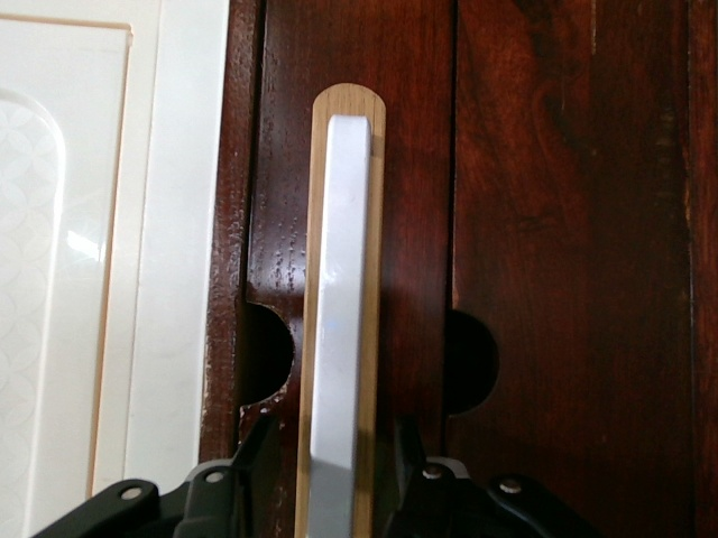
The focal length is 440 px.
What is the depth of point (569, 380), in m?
0.17
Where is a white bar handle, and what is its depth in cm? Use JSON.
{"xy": [340, 325], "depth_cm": 13.9}
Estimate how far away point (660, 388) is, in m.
0.17
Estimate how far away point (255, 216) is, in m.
0.18
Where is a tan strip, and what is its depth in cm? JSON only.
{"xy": [375, 223], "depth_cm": 16.0}
